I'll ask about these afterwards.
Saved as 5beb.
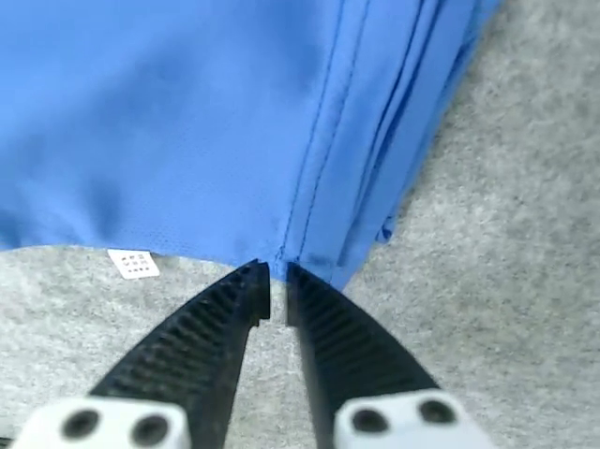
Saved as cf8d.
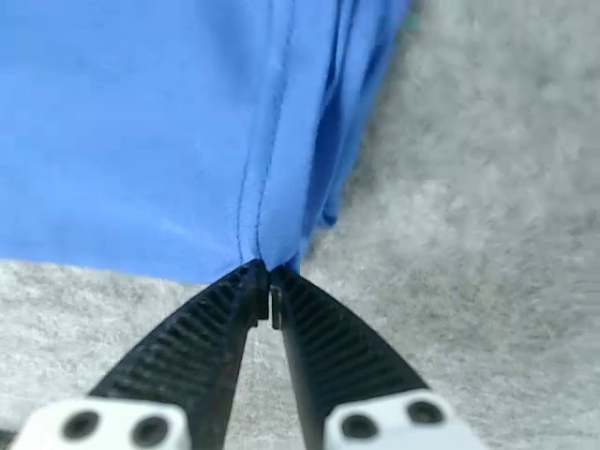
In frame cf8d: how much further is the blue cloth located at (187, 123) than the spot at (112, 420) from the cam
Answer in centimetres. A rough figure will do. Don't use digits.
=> Seven centimetres.
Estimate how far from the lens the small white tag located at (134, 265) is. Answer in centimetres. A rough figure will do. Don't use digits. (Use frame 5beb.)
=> Seventeen centimetres.
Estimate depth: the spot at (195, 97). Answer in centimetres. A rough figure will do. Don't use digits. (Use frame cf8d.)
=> Thirteen centimetres.
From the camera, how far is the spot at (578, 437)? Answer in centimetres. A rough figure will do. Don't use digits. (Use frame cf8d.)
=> Twenty-two centimetres.
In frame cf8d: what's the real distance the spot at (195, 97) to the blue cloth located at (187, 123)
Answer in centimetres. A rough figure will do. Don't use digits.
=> One centimetre.
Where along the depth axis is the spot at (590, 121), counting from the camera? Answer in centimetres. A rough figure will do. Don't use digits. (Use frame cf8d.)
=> Twelve centimetres.
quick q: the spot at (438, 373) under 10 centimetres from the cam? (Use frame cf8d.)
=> No.
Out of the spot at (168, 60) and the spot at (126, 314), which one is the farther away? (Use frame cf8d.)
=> The spot at (126, 314).
